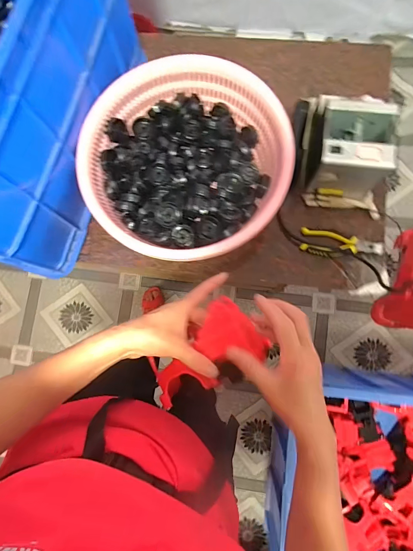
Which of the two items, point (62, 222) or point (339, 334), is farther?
point (339, 334)

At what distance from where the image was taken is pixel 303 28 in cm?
137.8

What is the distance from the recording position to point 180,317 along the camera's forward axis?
39.6cm

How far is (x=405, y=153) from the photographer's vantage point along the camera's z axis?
4.215ft

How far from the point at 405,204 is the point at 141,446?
1.420 m

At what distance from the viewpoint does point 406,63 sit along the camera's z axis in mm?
1380

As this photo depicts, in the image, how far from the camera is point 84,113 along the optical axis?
58.9cm

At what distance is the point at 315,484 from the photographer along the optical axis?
12.54 inches

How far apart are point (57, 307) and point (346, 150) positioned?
1.261 metres

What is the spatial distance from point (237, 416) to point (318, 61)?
3.920ft

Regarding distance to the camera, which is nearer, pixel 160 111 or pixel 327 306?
pixel 160 111

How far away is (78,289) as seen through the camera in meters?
1.378

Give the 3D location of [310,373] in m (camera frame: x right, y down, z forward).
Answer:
(0.105, 0.098, 0.319)

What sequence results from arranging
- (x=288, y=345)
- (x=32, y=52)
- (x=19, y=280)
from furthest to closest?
(x=19, y=280), (x=32, y=52), (x=288, y=345)

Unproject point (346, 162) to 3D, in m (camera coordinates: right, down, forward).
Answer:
(0.239, -0.194, 0.544)

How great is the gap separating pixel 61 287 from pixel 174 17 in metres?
1.304

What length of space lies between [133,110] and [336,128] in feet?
1.358

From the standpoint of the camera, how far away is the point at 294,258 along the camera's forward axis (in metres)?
0.678

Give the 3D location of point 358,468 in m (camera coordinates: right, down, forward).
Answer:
(0.387, 0.493, 0.811)

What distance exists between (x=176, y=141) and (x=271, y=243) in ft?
0.995

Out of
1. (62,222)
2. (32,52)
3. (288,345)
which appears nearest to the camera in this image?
(288,345)

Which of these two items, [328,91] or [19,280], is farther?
[19,280]

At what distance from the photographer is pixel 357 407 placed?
0.840 m
